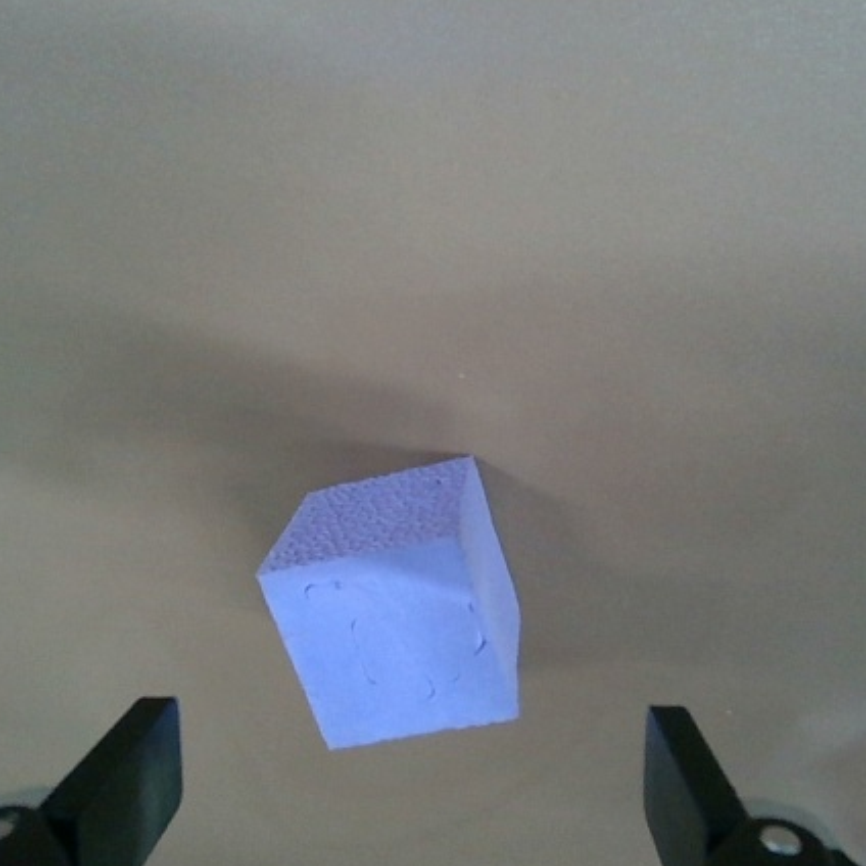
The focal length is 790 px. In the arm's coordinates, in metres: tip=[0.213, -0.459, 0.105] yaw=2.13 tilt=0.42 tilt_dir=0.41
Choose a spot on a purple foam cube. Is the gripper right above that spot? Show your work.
Purple foam cube: at (397, 605)
Spot straight below the gripper: (437, 579)
Error right in the picture: about -0.012 m
Error up in the picture: about -0.009 m
Picture right, in the arm's axes = (cos(yaw), sin(yaw)) = (cos(2.13), sin(2.13)) = (-0.531, 0.848)
Picture up, in the arm's axes = (-sin(yaw), cos(yaw)) = (-0.848, -0.531)
Move = error right * picture right + error up * picture up = -0.012 * (-0.531, 0.848) + (-0.009) * (-0.848, -0.531) = (0.014, -0.005) m
Goal = tip + move = (0.213, -0.459) + (0.014, -0.005) = (0.227, -0.464) m
Distance to move = sqrt(0.014^2 + (-0.005)^2) = 0.015 m
Lined up (within 0.02 m)? 0.015 < 0.02, so yes
